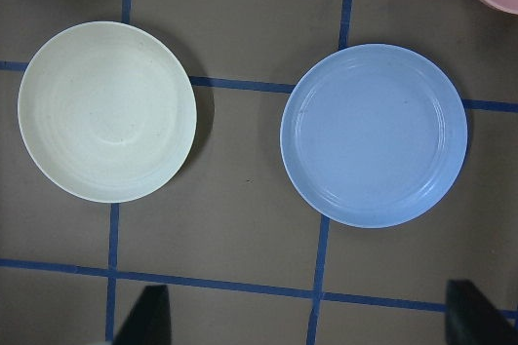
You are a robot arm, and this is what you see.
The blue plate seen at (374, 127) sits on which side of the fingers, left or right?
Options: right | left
right
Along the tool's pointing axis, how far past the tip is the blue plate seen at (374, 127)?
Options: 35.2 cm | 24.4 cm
35.2 cm
